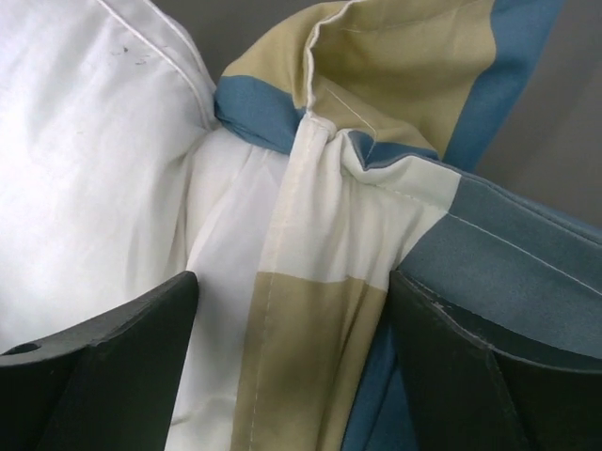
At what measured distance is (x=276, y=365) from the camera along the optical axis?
134mm

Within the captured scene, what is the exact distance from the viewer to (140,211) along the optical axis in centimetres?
14.6

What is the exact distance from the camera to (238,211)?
0.15m

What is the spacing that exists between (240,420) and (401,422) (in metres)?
0.06

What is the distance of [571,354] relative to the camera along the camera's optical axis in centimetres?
7.1

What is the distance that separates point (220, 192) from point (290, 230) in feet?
0.12

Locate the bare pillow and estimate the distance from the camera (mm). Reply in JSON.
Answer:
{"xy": [85, 141], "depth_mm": 147}

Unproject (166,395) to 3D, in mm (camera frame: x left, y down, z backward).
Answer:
(41, 51, -111)

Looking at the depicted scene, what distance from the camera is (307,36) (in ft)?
0.48

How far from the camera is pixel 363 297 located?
5.50 inches

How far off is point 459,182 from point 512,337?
6.6 cm

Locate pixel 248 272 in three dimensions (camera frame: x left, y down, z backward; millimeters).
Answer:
(20, 17, -142)

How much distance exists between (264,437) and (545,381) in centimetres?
10.6

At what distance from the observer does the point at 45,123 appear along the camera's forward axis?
148 mm

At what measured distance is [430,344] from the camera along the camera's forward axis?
0.10 metres
